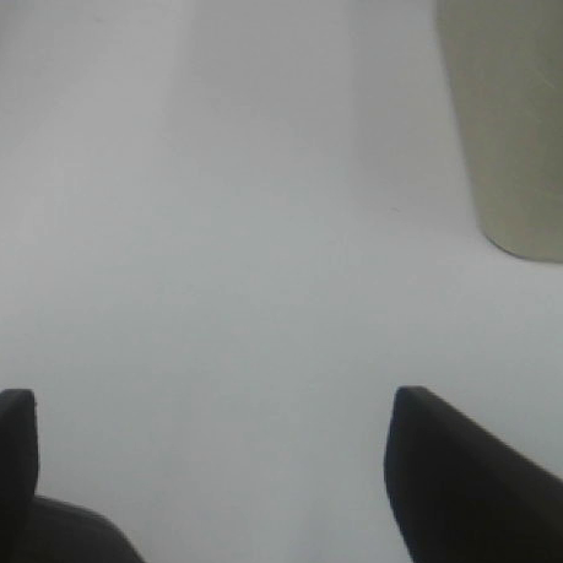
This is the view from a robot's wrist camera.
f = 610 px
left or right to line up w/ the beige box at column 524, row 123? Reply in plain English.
For alignment with the beige box at column 524, row 123, the direction of travel is right.
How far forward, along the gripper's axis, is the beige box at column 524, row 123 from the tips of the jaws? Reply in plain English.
Looking down the gripper's axis, the fingertips are behind the beige box at column 524, row 123 by 249 mm.
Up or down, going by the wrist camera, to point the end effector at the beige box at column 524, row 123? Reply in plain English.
In the camera picture, the vertical way to aim at the beige box at column 524, row 123 is up.
